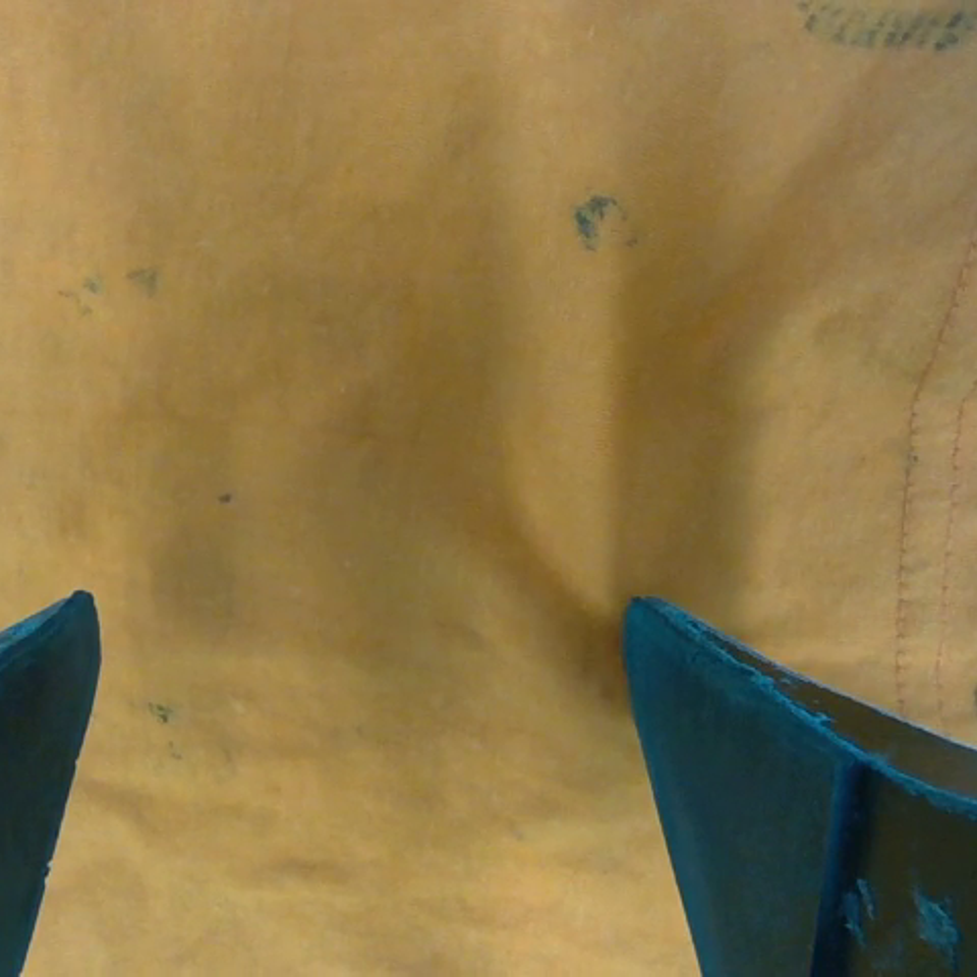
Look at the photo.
side-to-side offset of the stitched hem located at (x=945, y=406) from fingertips
(in m) Return JSON. Count right as positive.
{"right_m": 0.091}

I need the approach-axis distance from the fingertips to the stitched hem located at (x=945, y=406). (in m) Return JSON.
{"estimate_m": 0.016}

